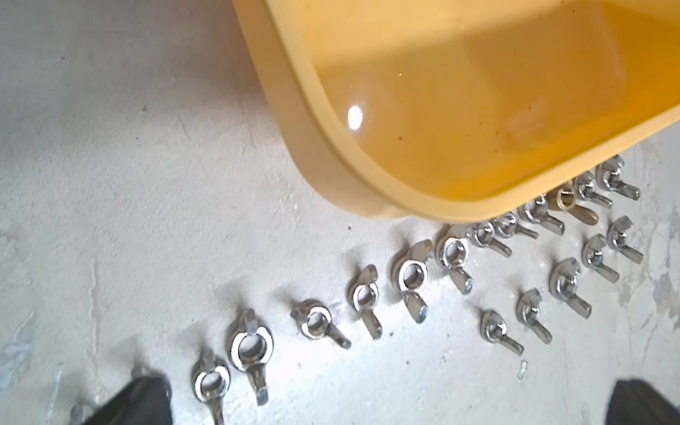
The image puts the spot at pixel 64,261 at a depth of twenty-one centimetres.
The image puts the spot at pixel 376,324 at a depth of twenty-four centimetres.
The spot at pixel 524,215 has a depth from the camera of twenty-nine centimetres.
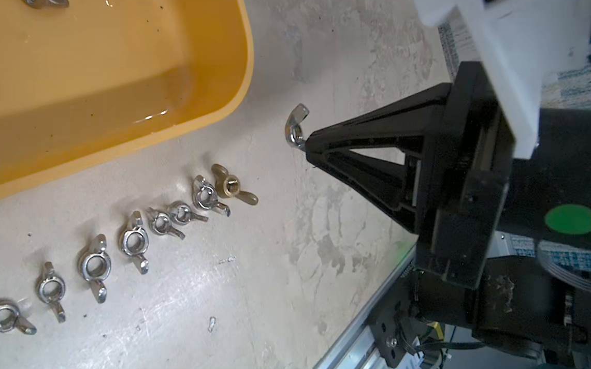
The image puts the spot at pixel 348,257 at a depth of forty centimetres.
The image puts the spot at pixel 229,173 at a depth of twenty-eight centimetres.
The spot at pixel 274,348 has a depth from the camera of thirty-one centimetres.
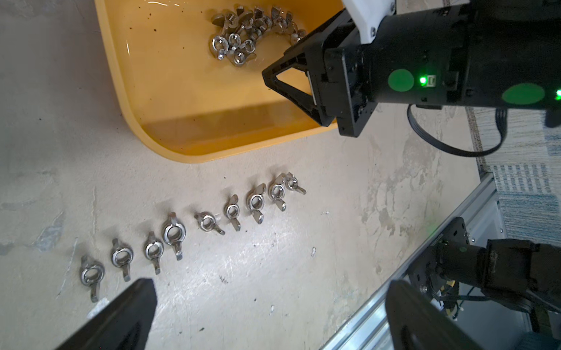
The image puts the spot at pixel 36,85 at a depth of eighteen centimetres.
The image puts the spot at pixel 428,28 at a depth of fourteen centimetres.
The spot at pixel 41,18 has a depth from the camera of eighteen centimetres.
